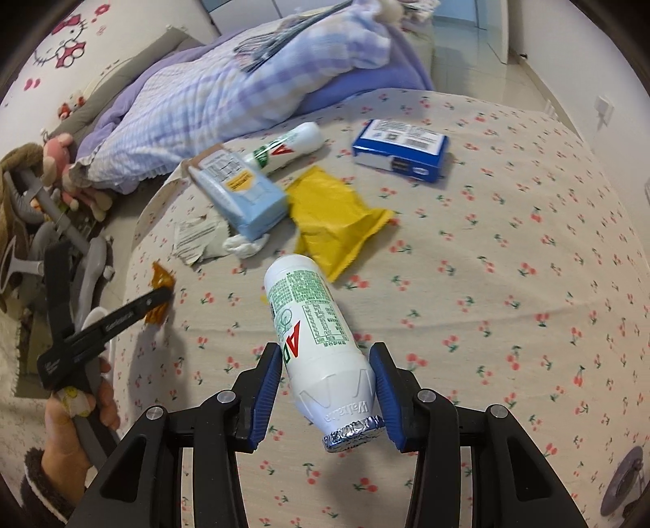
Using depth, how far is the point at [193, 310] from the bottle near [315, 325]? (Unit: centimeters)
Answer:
18.6 cm
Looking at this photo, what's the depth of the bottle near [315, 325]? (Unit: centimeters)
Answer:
11.2 cm
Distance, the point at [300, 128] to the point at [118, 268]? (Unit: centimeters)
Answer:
116.3 cm
